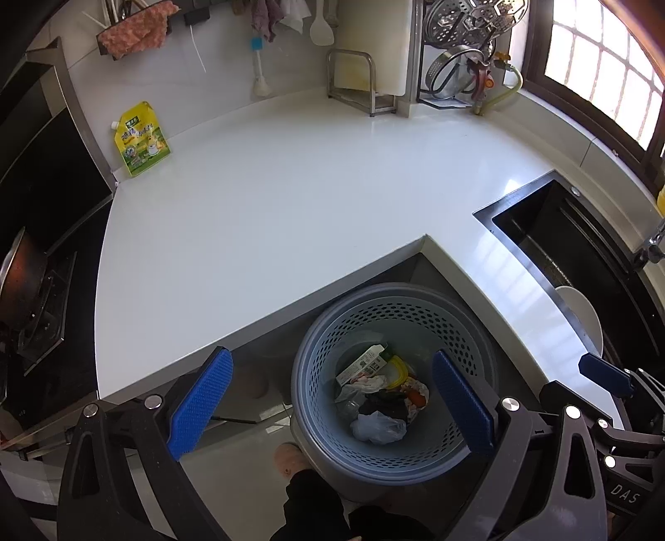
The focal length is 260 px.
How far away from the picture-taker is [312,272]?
284 millimetres

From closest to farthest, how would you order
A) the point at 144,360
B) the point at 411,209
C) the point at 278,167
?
the point at 144,360 < the point at 411,209 < the point at 278,167

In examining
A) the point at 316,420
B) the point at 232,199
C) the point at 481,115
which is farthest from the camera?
the point at 481,115

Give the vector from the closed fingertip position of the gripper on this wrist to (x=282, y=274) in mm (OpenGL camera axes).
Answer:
(-57, 39, -154)

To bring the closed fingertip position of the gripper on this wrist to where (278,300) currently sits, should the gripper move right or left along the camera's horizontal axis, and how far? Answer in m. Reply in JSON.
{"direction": "left", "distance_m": 0.058}

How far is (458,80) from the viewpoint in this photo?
1.514 ft

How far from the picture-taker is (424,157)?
417mm

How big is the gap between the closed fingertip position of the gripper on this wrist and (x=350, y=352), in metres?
0.366

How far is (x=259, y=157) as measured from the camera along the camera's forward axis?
0.436 meters

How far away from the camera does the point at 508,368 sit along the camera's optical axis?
261 millimetres

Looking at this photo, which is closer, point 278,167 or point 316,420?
point 316,420

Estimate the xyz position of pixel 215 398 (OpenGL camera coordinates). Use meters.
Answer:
(-0.049, -0.050, -0.090)

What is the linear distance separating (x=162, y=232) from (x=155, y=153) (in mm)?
335

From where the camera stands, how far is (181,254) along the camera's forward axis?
31.2 centimetres

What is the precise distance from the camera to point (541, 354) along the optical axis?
0.686 ft

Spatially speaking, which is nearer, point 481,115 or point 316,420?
point 316,420

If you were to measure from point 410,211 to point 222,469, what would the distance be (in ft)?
3.665

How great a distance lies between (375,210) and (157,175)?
0.503m

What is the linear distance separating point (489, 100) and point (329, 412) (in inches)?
36.33

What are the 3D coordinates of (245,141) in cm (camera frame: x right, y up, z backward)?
(-19.5, 30.7, -48.8)

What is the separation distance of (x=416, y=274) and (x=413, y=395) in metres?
0.252

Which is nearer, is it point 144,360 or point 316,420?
point 144,360

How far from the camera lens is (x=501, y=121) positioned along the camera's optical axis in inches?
21.43

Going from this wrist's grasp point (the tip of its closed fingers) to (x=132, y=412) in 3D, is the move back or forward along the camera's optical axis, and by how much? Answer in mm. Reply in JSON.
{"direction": "back", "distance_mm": 75}

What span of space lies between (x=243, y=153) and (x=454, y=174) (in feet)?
1.347

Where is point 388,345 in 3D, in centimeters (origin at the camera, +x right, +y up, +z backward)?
(11.2, -13.4, -49.3)

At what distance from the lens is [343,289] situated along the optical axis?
11.98 inches
